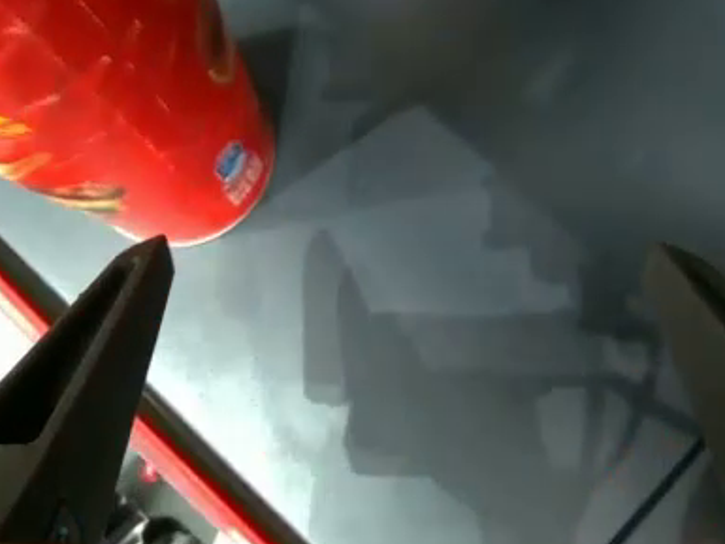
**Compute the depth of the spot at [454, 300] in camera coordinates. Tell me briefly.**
From where the picture was taken, the spot at [454, 300] is about 8.6 inches away.

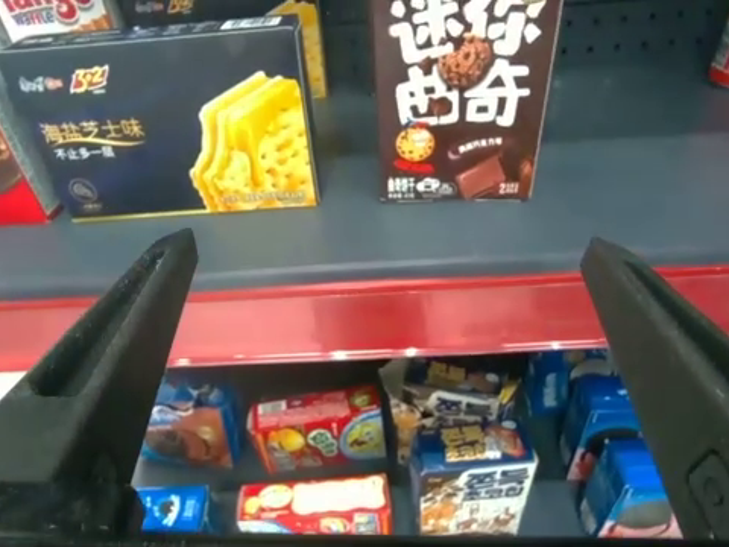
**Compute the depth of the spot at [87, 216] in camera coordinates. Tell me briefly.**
From where the picture was taken, the spot at [87, 216] is about 12.5 inches away.

